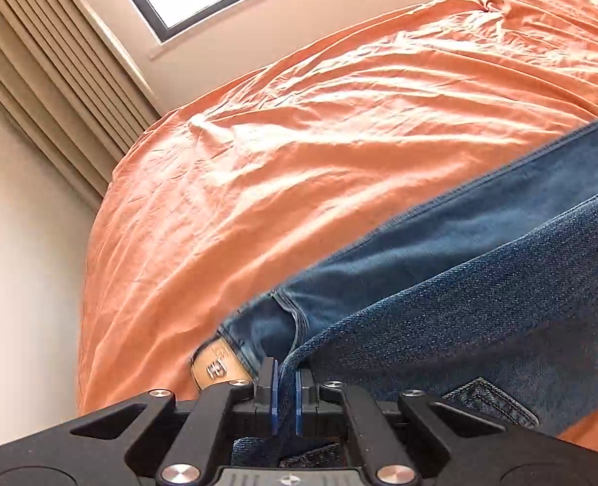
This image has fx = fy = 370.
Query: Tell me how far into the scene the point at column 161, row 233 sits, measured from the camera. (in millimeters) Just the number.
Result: 545
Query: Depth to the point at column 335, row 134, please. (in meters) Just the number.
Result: 0.552
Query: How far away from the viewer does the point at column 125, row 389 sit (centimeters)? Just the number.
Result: 37.3
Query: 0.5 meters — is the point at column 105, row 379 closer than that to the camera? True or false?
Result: true
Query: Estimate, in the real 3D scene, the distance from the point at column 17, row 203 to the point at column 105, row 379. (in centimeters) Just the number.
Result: 99.7
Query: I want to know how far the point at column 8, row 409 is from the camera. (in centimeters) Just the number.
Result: 62.2
